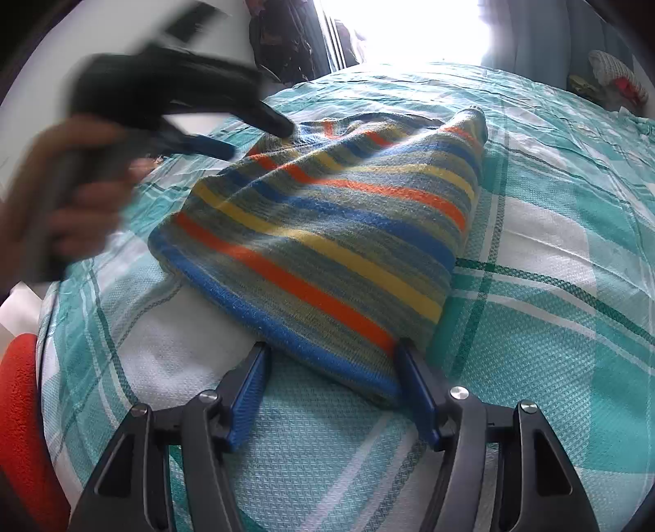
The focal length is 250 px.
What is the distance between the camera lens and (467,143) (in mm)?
140

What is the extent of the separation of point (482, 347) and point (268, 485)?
101mm

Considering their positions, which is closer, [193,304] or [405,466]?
[405,466]

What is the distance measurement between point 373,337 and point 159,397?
0.352ft

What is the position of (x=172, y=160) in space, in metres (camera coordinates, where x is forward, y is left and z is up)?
(0.405, 0.332, 0.253)

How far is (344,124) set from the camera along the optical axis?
0.245 m

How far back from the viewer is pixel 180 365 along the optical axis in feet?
0.358

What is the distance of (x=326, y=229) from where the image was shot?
0.116 metres

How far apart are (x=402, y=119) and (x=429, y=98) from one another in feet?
0.665

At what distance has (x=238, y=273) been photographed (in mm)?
115

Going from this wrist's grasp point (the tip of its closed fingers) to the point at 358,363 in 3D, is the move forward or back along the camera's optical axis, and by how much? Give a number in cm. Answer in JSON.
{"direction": "back", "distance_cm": 4.1}

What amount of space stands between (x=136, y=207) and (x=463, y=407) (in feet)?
1.511

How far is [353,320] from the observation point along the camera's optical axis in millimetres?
96

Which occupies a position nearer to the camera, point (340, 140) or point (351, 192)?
point (351, 192)

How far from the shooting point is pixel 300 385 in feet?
0.315

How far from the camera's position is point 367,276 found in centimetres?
10.1

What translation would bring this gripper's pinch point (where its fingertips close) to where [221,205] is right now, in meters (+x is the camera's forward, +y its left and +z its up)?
(0.026, 0.076, 0.088)

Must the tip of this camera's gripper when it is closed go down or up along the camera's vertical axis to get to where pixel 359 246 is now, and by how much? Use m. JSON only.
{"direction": "up", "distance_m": 0.051}

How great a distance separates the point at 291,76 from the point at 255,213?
2.374 m

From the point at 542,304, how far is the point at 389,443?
95 millimetres

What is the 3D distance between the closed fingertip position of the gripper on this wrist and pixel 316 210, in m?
0.077

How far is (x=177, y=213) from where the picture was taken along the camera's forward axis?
0.152 m

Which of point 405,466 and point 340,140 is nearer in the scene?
point 405,466

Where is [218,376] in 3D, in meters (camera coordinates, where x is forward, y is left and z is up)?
(0.103, 0.052, -0.045)

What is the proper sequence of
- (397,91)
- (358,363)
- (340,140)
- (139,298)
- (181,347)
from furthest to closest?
1. (397,91)
2. (340,140)
3. (139,298)
4. (181,347)
5. (358,363)

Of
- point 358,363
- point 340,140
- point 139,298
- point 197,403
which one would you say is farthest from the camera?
point 340,140

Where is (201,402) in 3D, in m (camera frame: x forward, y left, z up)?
(0.064, 0.040, -0.038)
